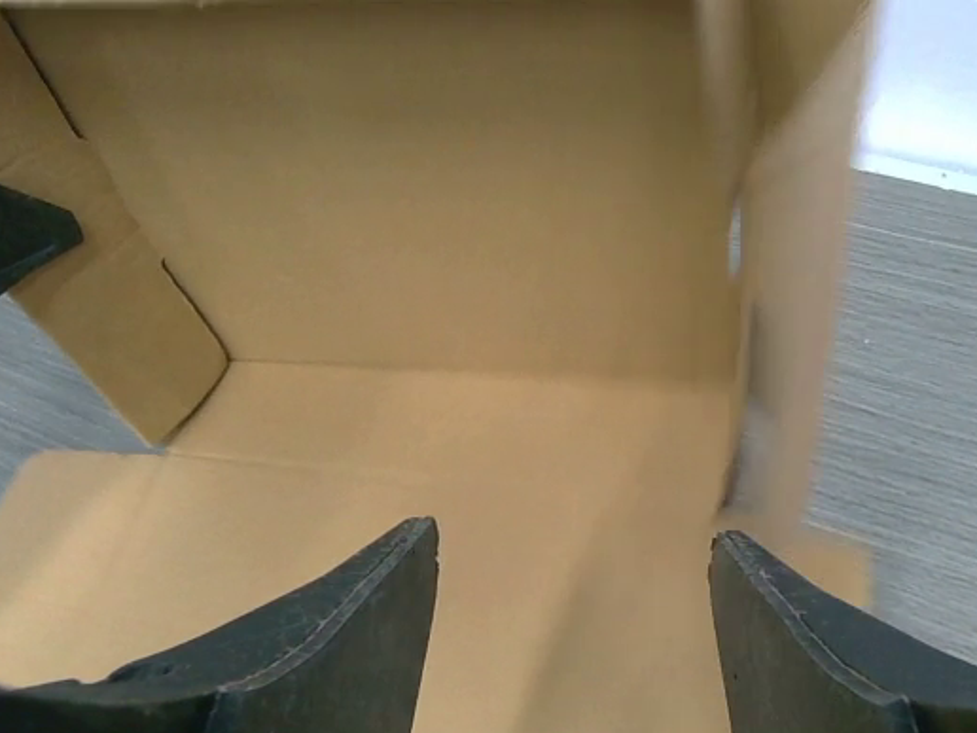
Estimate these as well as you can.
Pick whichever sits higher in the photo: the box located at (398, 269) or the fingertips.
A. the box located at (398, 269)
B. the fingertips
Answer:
A
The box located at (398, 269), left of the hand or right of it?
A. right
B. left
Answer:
B
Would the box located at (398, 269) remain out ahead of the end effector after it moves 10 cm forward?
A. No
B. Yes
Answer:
B
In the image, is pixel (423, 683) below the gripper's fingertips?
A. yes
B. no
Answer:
A
